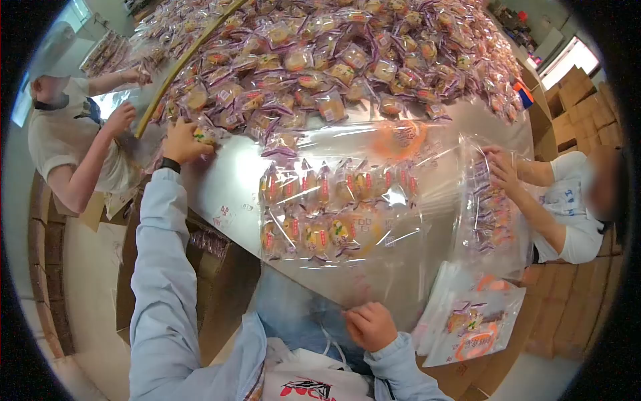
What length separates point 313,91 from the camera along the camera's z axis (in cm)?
44.9

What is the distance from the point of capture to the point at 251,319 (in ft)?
1.359

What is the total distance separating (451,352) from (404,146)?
0.578 meters

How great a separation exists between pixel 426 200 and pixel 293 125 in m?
0.347

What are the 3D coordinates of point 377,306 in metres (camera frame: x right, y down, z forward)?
(0.118, 0.210, 0.350)

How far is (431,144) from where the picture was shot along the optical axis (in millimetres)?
464

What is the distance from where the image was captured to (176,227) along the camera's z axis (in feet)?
0.983

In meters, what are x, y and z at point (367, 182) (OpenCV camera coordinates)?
(0.097, -0.030, 0.386)

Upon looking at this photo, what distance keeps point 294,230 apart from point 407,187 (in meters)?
0.241

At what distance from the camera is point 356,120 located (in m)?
0.487

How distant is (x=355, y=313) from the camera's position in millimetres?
338

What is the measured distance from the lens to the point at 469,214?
0.451 meters

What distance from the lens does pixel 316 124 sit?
47.4cm

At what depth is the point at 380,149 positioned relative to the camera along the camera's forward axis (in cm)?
48.2

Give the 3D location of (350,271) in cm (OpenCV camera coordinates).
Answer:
(7.3, 15.4, 41.4)
